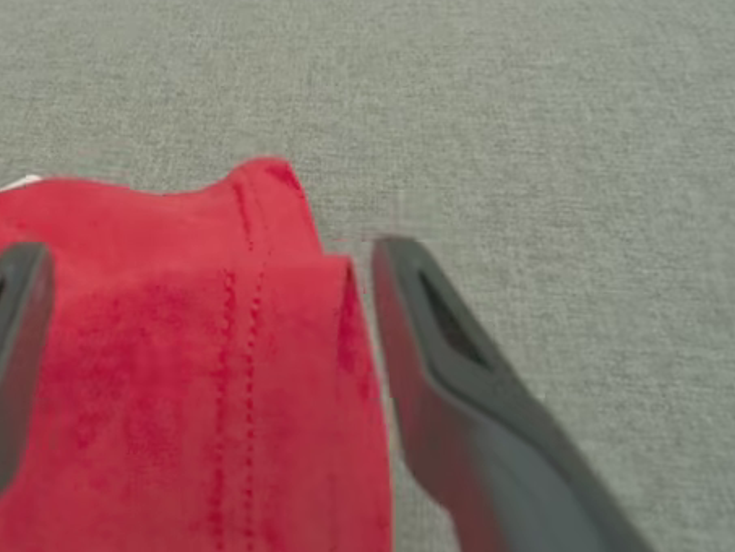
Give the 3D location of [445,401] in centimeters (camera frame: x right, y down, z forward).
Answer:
(0.7, 1.2, 8.6)

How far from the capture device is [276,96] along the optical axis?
0.836 ft

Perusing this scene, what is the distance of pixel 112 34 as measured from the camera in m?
0.276

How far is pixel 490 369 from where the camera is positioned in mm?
90

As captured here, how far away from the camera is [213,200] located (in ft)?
0.673

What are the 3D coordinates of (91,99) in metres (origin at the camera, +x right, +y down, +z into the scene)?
(-0.088, -0.057, 0.245)

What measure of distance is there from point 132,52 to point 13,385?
8.33 inches

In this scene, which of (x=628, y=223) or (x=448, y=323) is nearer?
(x=448, y=323)

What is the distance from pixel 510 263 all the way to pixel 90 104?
136mm

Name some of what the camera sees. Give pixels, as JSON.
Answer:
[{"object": "hem", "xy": [249, 383]}]

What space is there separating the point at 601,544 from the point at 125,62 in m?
0.234

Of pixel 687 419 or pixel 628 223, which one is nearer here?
pixel 687 419

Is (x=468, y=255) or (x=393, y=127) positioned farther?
(x=393, y=127)

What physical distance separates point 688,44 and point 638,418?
163mm

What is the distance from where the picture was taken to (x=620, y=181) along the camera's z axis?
0.242 meters

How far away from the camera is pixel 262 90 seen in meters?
0.257

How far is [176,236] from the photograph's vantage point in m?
0.186

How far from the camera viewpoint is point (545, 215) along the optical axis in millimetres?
228
